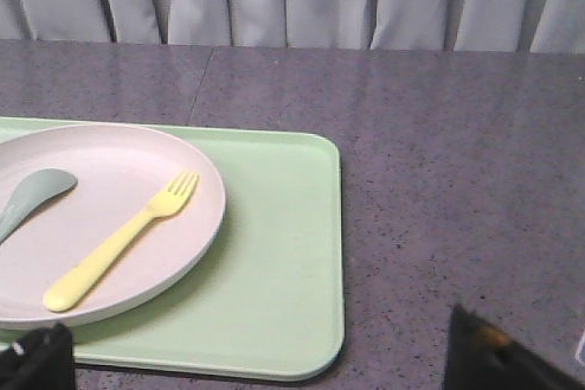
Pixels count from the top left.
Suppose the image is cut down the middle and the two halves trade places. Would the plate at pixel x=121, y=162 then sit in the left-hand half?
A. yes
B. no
B
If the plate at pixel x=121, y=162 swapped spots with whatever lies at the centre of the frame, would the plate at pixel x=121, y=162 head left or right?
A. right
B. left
A
